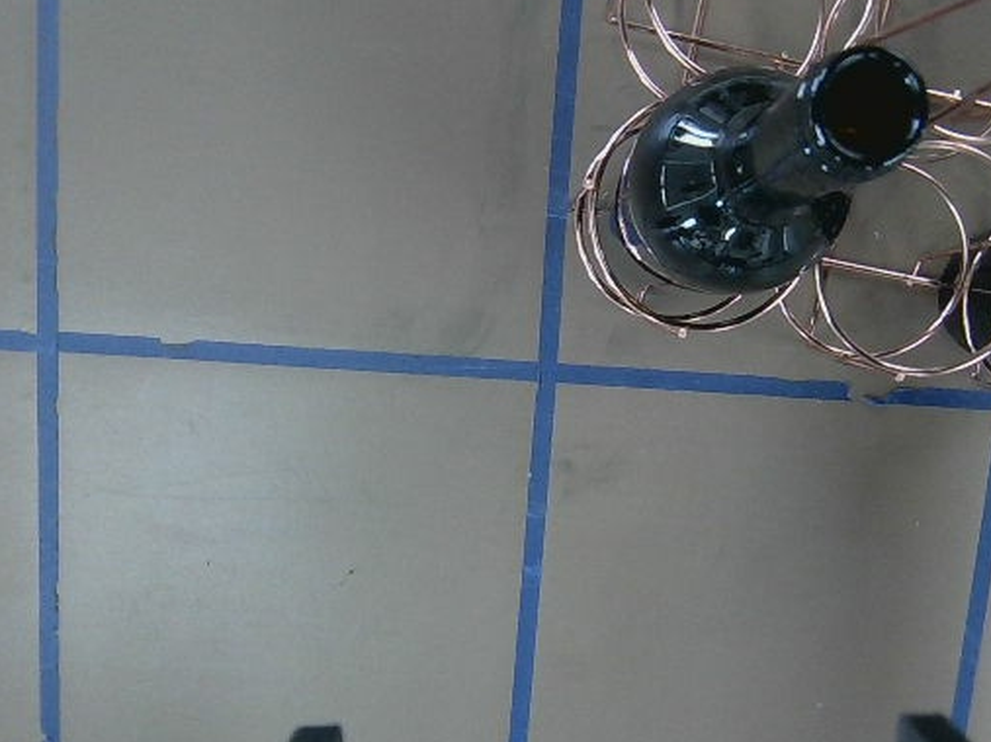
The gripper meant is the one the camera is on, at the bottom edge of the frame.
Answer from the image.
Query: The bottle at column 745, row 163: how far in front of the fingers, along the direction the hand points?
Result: I'd say 98 mm.
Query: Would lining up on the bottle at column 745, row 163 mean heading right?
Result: yep
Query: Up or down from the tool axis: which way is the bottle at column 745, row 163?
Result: Move the gripper up.
